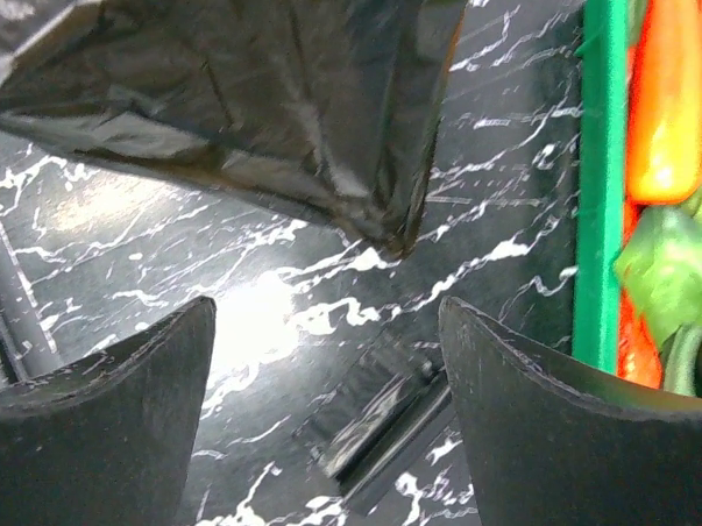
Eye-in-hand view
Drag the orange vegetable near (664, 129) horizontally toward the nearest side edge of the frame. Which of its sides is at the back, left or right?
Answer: left
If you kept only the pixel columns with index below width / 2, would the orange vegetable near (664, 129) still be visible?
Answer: no
